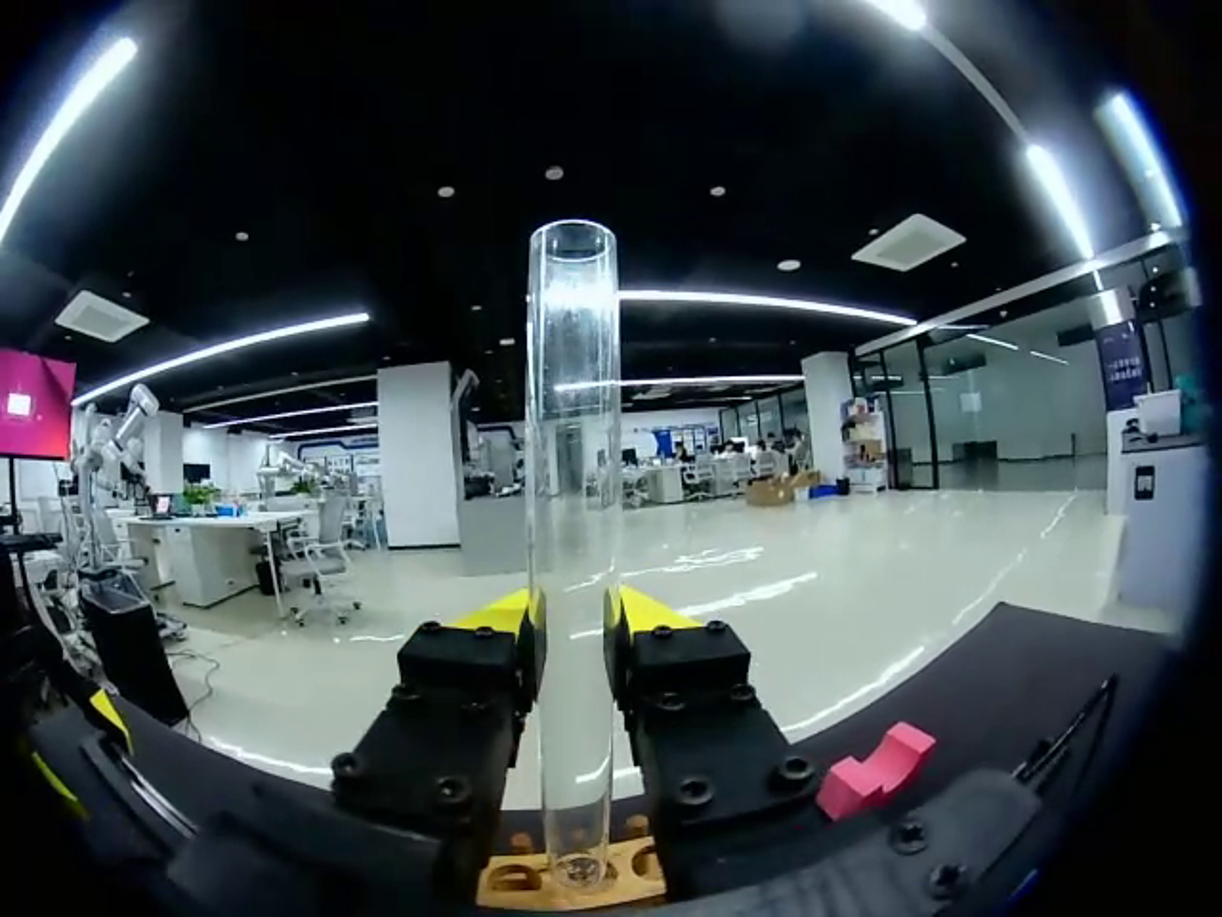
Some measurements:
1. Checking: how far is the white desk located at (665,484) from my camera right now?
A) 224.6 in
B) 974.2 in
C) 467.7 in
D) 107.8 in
A
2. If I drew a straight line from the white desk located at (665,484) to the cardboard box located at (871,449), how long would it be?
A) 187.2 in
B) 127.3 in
B
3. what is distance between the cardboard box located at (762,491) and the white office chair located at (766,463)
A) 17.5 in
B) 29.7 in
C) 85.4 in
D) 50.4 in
A
